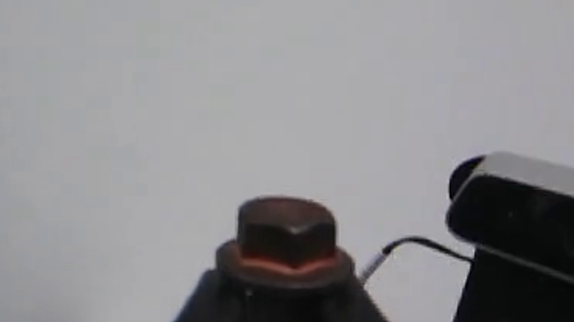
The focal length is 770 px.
Question: What is the distance between the camera and the rusty bolt located at x=288, y=232? (Unit: centimetres) Return JSON.
Answer: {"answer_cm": 10.6}

Question: Planning a pinch grasp on the rusty bolt located at x=288, y=232: how wide is it? (Unit: centimetres) Return JSON.
Answer: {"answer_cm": 1.4}

